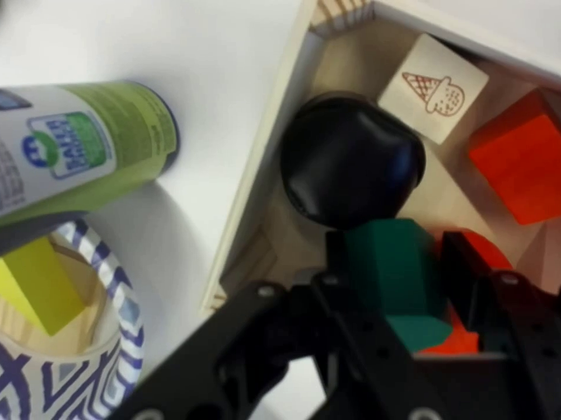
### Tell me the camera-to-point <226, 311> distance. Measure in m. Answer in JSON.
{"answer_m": 0.111}

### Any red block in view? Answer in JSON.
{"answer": true}

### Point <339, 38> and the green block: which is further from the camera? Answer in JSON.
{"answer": "point <339, 38>"}

